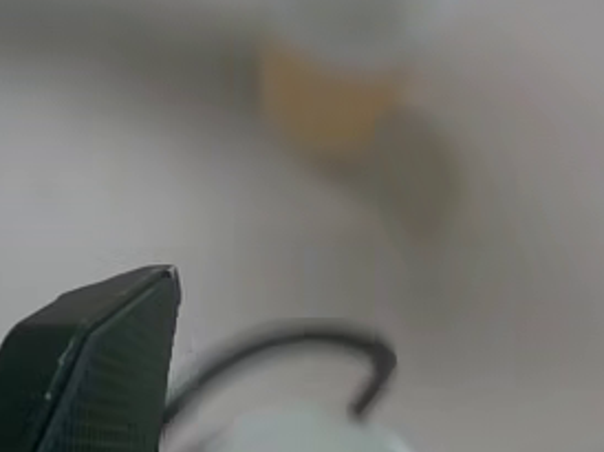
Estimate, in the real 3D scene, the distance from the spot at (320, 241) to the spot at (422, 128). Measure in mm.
76 mm
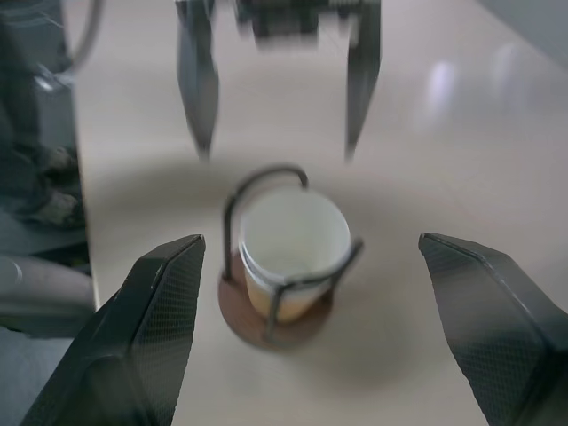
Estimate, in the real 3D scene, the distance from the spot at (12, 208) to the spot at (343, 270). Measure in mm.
1030 mm
